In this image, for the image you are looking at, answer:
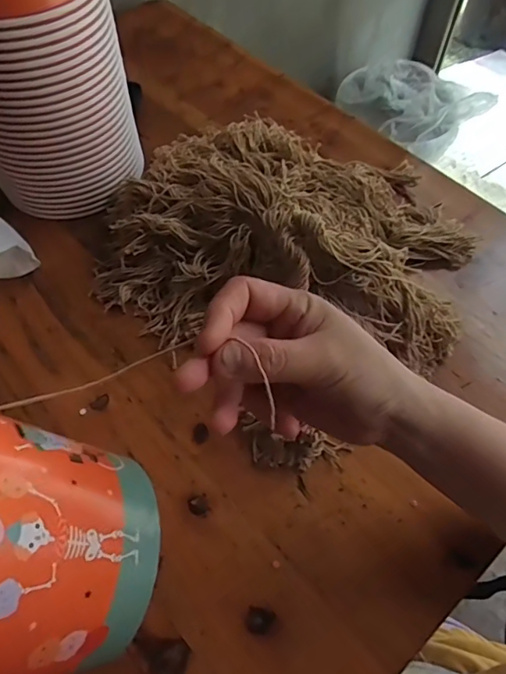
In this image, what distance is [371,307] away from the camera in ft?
1.373

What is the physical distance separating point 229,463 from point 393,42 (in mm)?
1340

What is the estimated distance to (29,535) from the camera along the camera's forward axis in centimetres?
23.1

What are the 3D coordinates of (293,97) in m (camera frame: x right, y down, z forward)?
(0.054, -0.321, 0.654)

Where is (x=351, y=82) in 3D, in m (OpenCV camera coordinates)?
(0.251, -0.647, 1.242)

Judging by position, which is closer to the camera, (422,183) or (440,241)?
(440,241)

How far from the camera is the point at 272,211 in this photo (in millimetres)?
437

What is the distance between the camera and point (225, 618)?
0.351 m

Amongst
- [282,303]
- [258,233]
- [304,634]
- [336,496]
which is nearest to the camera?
[282,303]

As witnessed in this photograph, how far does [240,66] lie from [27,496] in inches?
25.85

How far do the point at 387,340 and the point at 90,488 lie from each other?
0.856 feet

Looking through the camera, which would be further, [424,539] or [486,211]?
[486,211]

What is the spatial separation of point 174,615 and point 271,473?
123mm

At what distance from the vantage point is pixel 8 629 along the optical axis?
0.223 metres

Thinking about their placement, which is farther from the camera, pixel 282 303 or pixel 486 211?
pixel 486 211

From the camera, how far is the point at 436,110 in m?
1.141

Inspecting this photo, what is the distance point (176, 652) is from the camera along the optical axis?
0.339 meters

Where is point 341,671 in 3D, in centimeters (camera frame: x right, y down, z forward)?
(6.1, 22.9, 33.5)

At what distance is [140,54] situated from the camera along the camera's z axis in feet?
2.333

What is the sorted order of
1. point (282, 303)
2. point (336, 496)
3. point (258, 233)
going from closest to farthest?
point (282, 303)
point (336, 496)
point (258, 233)

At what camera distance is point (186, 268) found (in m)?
0.459

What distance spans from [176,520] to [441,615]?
0.206 m

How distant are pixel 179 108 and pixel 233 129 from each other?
166 mm
